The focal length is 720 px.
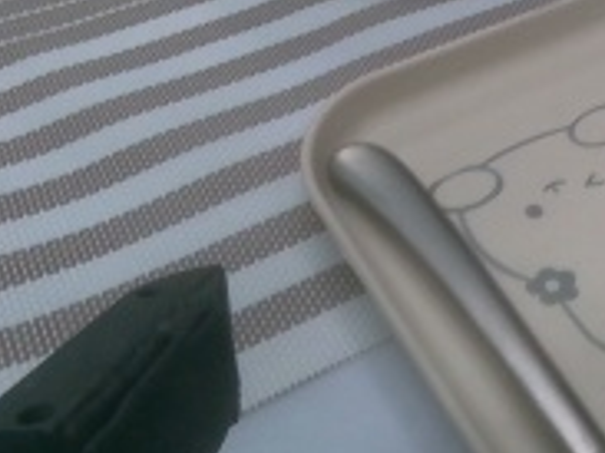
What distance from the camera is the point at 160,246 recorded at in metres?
0.20

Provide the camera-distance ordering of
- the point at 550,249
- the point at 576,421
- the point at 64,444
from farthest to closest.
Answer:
the point at 550,249 > the point at 576,421 > the point at 64,444

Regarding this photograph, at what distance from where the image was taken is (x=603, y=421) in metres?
0.15

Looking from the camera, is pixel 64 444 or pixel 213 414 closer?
pixel 64 444

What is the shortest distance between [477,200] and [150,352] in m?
0.13

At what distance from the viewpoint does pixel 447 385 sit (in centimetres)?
15.7

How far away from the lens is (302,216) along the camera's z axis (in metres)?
0.20

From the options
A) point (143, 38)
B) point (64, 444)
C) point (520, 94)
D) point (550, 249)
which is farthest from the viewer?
point (143, 38)

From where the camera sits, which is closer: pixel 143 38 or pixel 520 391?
pixel 520 391

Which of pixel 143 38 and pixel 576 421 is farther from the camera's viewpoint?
pixel 143 38

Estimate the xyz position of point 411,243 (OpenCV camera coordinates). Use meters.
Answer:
(0.028, 0.004, 0.182)

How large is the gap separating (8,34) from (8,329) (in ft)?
0.39

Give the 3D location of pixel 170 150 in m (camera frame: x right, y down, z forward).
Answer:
(-0.036, -0.021, 0.219)

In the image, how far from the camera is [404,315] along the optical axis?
0.17 meters

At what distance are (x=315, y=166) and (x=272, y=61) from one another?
6.0 cm

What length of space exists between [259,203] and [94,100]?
69mm

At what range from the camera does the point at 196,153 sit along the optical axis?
21.7cm

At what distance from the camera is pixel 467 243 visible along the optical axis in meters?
0.18

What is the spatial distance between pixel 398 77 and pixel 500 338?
8.5 centimetres

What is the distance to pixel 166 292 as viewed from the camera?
0.300 ft

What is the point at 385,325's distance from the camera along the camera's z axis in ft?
0.57

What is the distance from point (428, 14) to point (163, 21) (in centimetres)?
8.9

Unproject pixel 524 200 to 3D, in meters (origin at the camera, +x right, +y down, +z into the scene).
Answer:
(0.059, -0.007, 0.186)
